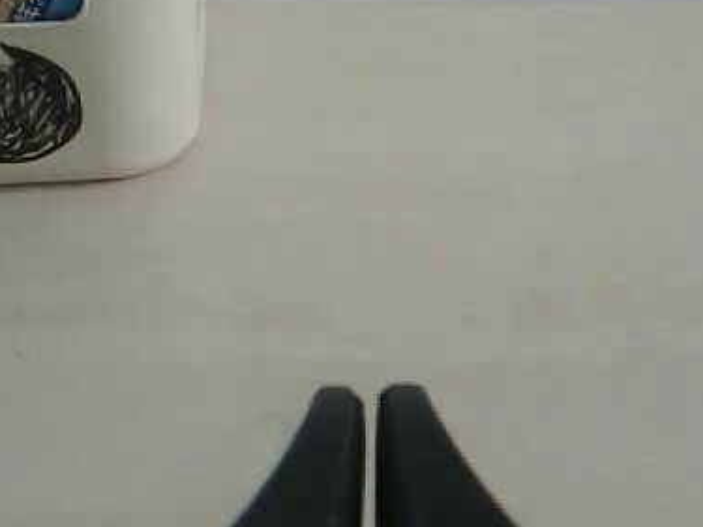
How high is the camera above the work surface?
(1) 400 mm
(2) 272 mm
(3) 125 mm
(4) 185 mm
(2) 272 mm
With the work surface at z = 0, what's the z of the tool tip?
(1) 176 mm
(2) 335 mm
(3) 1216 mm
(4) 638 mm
(1) 176 mm
